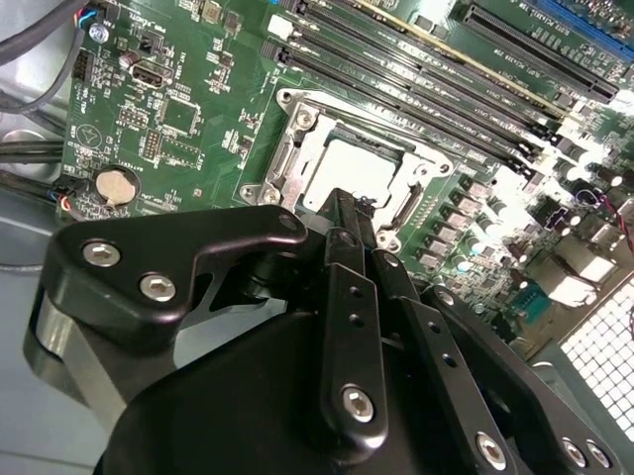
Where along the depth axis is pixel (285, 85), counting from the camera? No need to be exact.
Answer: 19 cm
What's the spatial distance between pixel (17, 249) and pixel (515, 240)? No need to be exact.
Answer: 28 cm
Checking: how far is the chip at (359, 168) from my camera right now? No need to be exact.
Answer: 21 cm
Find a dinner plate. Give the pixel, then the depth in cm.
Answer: dinner plate not visible
